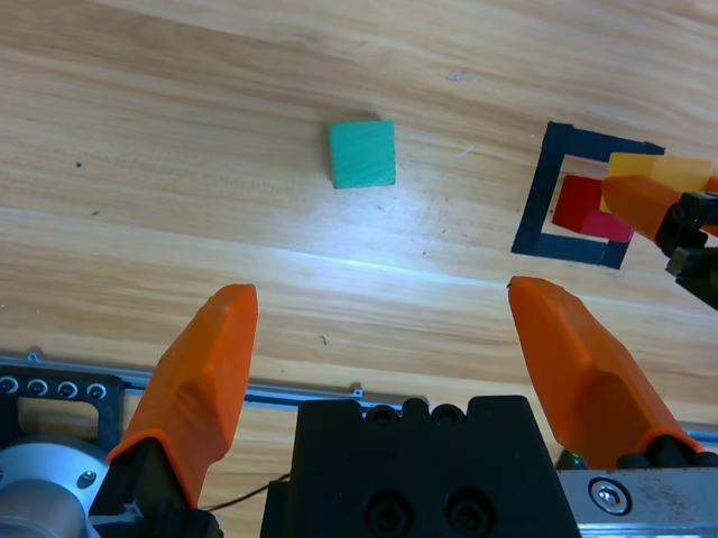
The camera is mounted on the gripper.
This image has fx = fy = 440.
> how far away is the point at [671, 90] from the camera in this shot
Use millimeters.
~331 mm.
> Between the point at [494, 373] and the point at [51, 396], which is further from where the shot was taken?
The point at [494, 373].
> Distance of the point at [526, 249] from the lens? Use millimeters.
~358 mm.
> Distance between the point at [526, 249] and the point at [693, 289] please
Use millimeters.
~141 mm.
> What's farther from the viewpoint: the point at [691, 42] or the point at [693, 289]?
The point at [691, 42].
